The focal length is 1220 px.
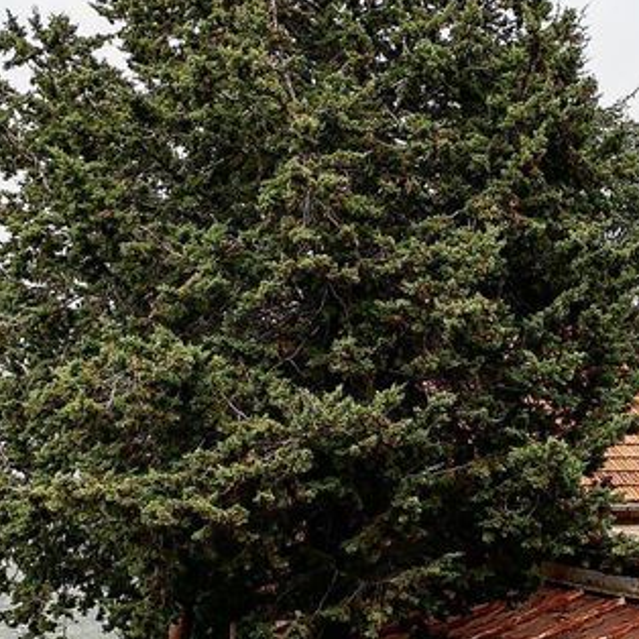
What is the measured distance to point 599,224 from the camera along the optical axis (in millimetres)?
13221

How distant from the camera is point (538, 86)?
520 inches

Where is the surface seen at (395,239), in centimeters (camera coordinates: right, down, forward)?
(83, -87, 1333)

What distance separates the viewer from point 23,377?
14612 millimetres

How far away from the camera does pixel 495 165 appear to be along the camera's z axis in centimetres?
1335

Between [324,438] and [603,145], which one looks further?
[603,145]

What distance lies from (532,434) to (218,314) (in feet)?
11.9

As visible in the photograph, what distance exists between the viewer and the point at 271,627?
13.3 meters

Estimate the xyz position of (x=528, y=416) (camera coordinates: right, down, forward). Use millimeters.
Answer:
(2275, 1055, 13210)

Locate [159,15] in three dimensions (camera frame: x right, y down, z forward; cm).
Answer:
(-181, -348, 1436)

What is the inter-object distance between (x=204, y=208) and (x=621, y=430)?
17.3ft

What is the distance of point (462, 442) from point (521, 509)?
100 cm

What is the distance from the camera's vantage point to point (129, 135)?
13.7m

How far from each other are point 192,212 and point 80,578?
4.84 meters

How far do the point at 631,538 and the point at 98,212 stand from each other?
721 cm

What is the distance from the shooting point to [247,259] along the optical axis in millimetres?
13037

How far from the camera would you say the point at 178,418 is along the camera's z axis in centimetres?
1208

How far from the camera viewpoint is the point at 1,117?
51.8 ft

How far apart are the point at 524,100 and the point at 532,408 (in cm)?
336
